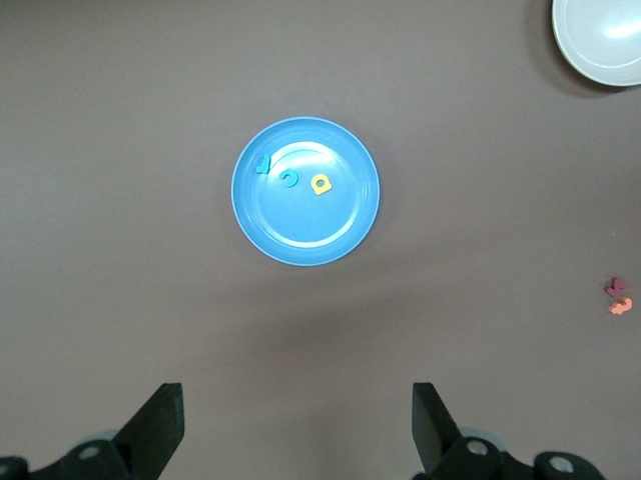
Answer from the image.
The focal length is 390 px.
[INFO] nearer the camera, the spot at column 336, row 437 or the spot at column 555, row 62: The spot at column 555, row 62
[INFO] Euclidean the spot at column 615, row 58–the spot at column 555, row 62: 3.0 in
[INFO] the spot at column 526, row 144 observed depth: 21.0 in
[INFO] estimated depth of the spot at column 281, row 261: 21.2 in
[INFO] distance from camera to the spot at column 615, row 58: 20.0 in
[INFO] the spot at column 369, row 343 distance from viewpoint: 22.8 in
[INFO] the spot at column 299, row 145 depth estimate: 20.7 in
